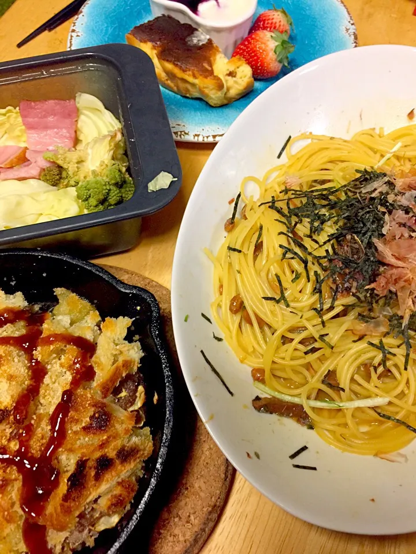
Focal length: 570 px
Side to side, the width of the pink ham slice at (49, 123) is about four centimetres.
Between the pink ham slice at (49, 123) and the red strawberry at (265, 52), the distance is sixteen centimetres.
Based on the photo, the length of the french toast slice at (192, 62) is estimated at nine centimetres.
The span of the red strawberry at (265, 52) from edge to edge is three centimetres.
